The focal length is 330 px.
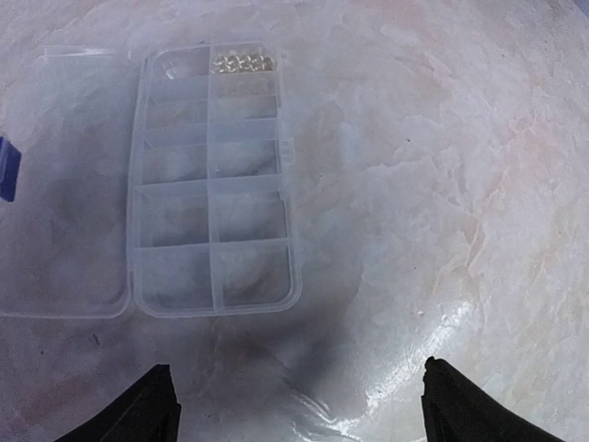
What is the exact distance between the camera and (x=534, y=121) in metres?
0.17

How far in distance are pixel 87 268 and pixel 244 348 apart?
8.2cm

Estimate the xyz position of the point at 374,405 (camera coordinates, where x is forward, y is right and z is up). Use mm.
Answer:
(130, 36, -84)

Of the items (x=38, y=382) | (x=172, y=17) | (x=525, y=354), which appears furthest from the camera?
(x=172, y=17)

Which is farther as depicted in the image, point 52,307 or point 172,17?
point 172,17

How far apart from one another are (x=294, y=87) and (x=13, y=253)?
0.17 m

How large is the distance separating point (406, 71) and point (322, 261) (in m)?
0.12

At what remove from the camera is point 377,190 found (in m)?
0.15

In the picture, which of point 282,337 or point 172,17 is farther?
point 172,17

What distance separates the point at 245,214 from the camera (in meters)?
0.14

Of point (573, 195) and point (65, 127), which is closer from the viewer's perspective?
point (65, 127)

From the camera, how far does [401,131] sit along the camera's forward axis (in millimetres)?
157

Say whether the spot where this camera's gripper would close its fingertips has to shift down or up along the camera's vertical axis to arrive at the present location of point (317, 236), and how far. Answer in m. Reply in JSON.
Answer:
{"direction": "up", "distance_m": 0.044}

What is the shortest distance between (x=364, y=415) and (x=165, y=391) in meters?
0.09

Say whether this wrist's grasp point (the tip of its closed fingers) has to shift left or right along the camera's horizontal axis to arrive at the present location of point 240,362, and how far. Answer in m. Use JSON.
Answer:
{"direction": "left", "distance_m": 0.025}

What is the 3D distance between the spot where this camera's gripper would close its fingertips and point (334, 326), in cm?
4.5

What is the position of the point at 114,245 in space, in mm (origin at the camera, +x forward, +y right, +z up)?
(134, -83, -11)

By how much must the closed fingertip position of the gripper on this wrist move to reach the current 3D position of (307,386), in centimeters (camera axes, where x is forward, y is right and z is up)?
(3.6, 0.4, -2.1)

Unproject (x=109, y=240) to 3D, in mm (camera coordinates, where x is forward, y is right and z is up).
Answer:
(134, -86, -9)

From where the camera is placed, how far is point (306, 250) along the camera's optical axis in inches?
5.55

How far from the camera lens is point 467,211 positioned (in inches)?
5.98

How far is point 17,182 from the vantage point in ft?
0.44

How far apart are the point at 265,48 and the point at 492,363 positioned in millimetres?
208

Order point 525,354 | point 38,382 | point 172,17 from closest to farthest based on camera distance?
point 38,382
point 525,354
point 172,17

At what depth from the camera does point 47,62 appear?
0.15m

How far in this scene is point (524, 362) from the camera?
0.456 feet

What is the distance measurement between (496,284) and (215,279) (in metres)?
0.14
